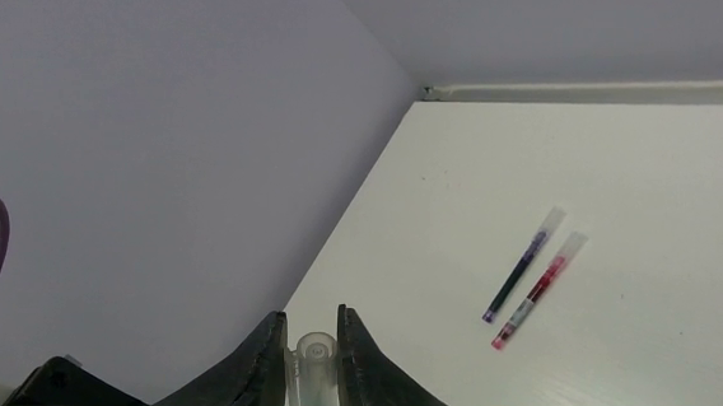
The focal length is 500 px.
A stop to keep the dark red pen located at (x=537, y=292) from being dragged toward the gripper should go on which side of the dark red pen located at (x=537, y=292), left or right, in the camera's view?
Left
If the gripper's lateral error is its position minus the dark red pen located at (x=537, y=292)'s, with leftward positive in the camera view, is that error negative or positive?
Positive
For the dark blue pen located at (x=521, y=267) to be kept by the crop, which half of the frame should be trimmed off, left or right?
Left
